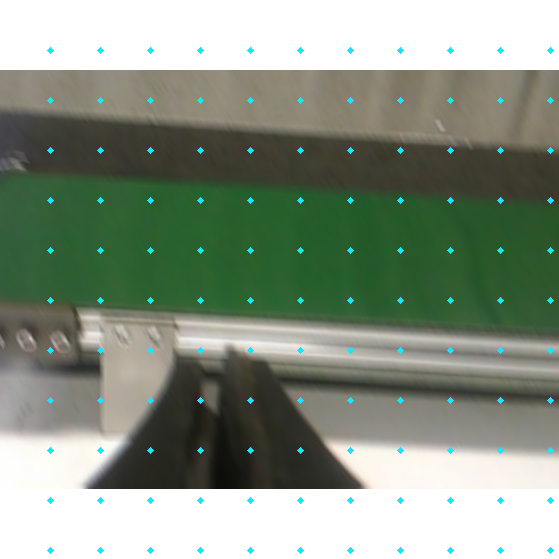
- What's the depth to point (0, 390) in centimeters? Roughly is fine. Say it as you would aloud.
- Thirty-seven centimetres
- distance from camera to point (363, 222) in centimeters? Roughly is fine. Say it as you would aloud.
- Forty-three centimetres
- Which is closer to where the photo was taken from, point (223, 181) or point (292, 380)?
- Point (292, 380)
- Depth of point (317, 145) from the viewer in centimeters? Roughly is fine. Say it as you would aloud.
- Fifty centimetres
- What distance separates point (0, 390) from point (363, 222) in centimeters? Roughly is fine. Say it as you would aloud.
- Twenty-two centimetres
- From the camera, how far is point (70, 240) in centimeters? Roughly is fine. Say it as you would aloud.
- Thirty-seven centimetres
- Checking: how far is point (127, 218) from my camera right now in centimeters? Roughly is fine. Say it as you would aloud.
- Forty centimetres
